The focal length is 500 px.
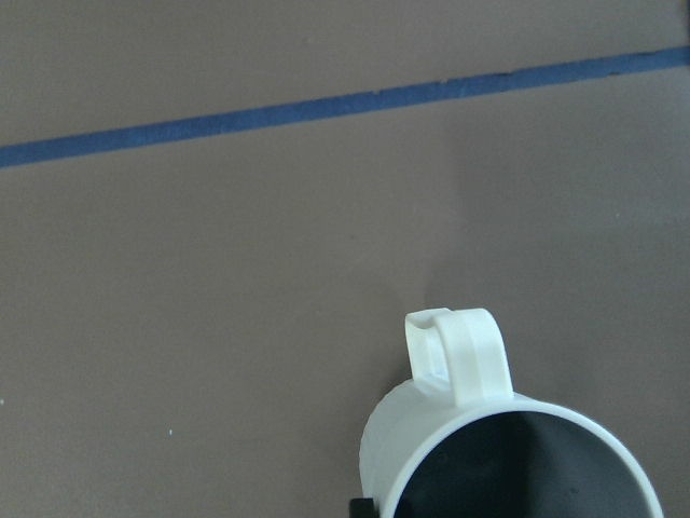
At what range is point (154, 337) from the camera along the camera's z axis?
23.6 cm

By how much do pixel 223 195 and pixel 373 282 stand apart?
0.082 metres

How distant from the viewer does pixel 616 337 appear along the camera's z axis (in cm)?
25.1

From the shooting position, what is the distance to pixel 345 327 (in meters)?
0.242

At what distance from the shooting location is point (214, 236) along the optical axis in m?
0.237

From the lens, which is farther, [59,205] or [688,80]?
[688,80]

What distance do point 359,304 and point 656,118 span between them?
0.176 meters

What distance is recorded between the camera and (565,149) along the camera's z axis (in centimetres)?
24.8

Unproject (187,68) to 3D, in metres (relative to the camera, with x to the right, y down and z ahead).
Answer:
(-0.074, -0.091, 0.235)

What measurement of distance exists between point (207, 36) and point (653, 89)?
8.72 inches

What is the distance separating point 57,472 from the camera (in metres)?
0.235

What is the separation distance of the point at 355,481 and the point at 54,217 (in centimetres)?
19.0

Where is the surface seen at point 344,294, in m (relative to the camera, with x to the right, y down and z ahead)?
(-0.001, 0.016, 0.242)

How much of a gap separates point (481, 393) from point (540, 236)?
98mm

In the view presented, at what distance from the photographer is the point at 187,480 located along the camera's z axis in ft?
0.783

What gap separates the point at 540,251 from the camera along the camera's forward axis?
0.248m

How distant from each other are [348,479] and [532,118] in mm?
198

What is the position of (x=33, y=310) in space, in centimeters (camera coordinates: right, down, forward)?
(-14.5, 2.2, 23.2)

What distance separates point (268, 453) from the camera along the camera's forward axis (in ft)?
0.791
